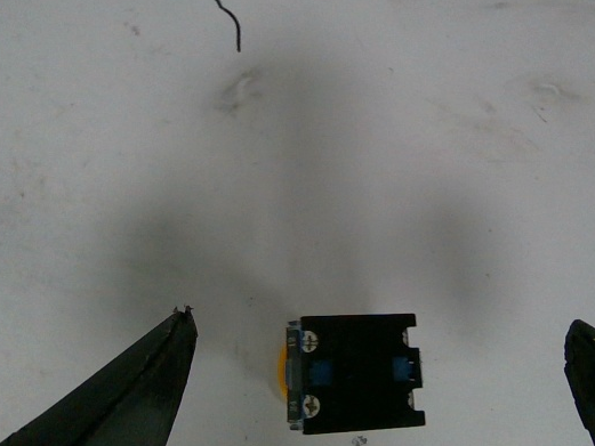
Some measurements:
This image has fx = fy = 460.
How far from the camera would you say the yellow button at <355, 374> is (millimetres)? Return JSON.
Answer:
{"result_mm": 116}
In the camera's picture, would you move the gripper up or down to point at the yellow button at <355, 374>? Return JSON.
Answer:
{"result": "down"}
